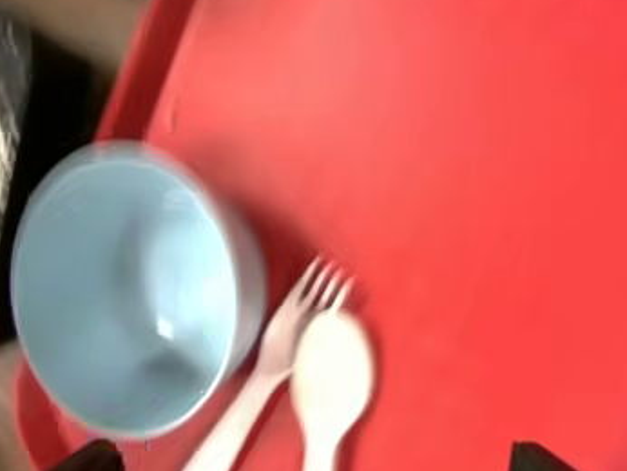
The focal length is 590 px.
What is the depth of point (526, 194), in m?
0.227
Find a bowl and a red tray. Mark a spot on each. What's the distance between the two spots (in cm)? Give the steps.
Bowl: at (129, 294), depth ~ 29.4 cm
Red tray: at (464, 292), depth ~ 23.7 cm
Gap across the image ~ 15.3 cm
Depth gap = 29.4 - 23.7 = 5.7 cm
Straight-line distance = sqrt(gap across the image**2 + depth gap**2) = sqrt(15.3**2 + 5.7**2) = 16.3 cm
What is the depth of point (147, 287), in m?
0.293
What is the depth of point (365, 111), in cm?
25.0
